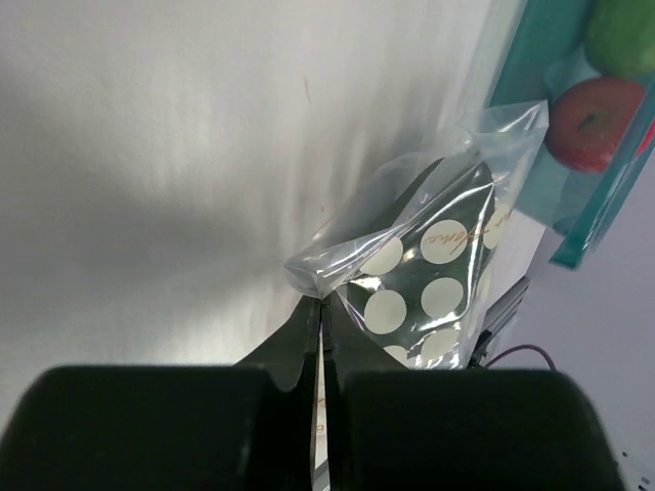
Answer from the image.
(1) Checking: how far is point [170, 84] from my camera right now?
Solution: 100 mm.
(2) How far away from the viewer does point [66, 127] sit?
Solution: 87 mm.
(3) Can you tell me whether point [427, 471] or point [508, 20] is closer to the camera?
Solution: Point [427, 471].
(4) What's the z-distance of point [433, 270] from the camera?
Solution: 171 mm.
(5) Say which is nearer to the lens: point [143, 384] or point [145, 355].
Solution: Point [143, 384].
